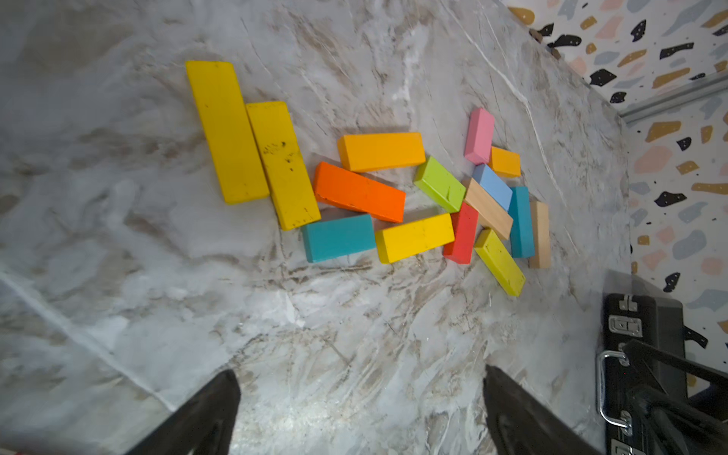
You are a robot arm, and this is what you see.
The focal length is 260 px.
Query: Robot, how far are your fingertips from the short teal block near column 337, row 237? In meters, please.
Result: 0.130 meters.
Query: Robot, how far are your fingertips from the orange wooden block near column 350, row 192? In meters, please.
Result: 0.157 meters.
Query: Robot, how far are your fingertips from the yellow block near column 294, row 200? In meters, please.
Result: 0.141 meters.
